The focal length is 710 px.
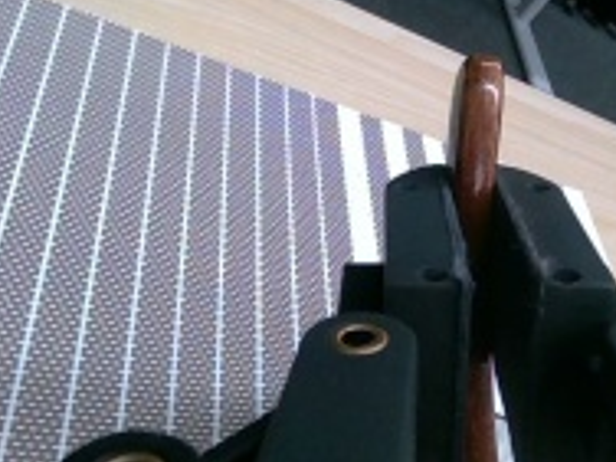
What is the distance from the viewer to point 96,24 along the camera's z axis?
0.905ft

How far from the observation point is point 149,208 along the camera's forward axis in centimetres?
23.7

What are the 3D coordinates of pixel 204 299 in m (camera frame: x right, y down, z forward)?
(-0.031, 0.021, 0.227)

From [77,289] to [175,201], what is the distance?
4.7 cm

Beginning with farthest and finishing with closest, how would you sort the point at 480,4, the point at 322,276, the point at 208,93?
the point at 480,4 → the point at 208,93 → the point at 322,276

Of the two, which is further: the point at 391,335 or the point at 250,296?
the point at 250,296

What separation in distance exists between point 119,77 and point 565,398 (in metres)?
0.224

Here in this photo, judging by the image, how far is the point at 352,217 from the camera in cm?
27.8

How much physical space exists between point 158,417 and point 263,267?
6.4 cm

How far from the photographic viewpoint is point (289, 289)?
0.245m

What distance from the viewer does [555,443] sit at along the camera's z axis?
8.0 centimetres

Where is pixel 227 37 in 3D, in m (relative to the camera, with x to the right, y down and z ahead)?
(-0.034, -0.084, 0.310)

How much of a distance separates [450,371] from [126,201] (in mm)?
174

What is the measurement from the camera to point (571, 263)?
0.257 feet

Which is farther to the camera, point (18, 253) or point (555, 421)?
point (18, 253)

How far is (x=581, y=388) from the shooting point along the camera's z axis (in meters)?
0.077

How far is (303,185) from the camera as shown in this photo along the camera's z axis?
277mm

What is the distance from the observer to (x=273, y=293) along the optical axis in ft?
0.790

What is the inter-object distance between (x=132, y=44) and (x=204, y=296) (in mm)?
111

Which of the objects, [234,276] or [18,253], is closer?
[18,253]

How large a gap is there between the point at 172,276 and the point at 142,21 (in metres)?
0.119

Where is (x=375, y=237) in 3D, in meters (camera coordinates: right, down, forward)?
(0.027, 0.002, 0.278)

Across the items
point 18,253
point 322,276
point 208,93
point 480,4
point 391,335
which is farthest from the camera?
point 480,4
